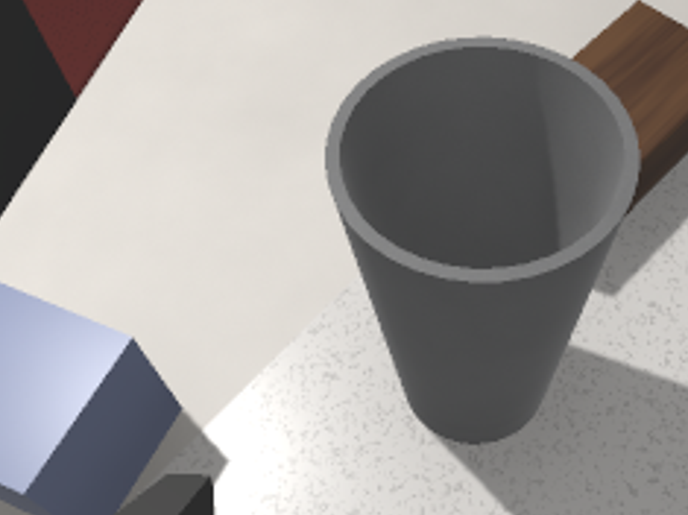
Prompt: I'd like the distance from the camera to the block at column 36, row 408. [cm] A rough figure will do.
Response: 23 cm.

Prompt: The block at column 36, row 408 is how far from the cup at column 481, row 197, in cm? A rough figure will do.
Response: 13 cm.

Prompt: Is the cup at column 481, row 197 nearer the camera than the spot at pixel column 619, row 59, or is it the reverse?
Response: The cup at column 481, row 197.

Prompt: Range to the spot at pixel column 496, row 302, in cm? A rough figure will do.
Response: 17 cm.

